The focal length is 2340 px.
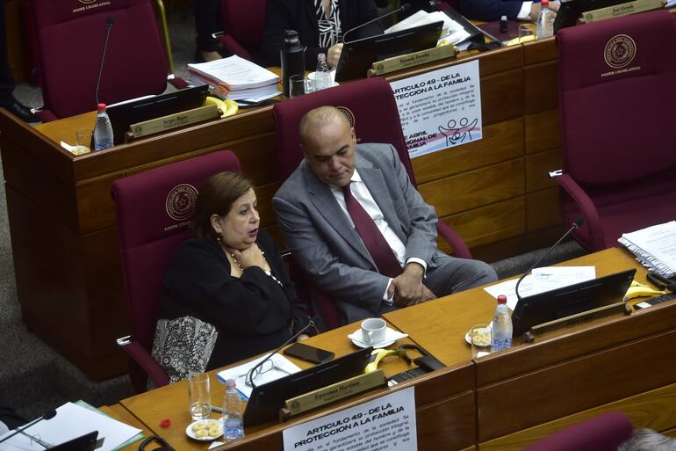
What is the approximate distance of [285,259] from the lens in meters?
7.57

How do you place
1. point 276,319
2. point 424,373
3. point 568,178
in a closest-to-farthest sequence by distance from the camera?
point 424,373, point 276,319, point 568,178

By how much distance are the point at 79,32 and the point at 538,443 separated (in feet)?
14.9

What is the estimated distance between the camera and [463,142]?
8680 mm

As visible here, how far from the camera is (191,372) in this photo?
6484 millimetres

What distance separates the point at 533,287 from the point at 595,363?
0.66 m

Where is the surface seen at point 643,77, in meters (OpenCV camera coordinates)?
(1.09, -0.53, 8.37)

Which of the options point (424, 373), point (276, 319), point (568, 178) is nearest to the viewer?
point (424, 373)

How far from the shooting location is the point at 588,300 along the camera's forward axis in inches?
231

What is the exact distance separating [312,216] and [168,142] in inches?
22.4

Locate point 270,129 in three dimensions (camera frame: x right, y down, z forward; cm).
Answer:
(-23, -32, 789)

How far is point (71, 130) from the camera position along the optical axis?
7.85 m

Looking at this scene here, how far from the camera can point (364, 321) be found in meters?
6.14

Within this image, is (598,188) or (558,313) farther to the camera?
(598,188)

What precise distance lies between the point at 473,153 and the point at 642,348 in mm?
2876

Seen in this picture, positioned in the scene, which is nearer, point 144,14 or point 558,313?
point 558,313

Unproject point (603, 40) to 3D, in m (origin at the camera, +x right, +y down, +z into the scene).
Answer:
(0.92, -0.64, 8.15)

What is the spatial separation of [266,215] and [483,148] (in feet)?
3.54

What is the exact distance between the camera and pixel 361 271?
7.23 meters

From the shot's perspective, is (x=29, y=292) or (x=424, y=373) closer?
(x=424, y=373)

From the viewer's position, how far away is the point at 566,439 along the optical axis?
472 cm

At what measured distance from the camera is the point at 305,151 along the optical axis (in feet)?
23.9

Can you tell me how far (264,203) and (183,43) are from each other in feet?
18.2
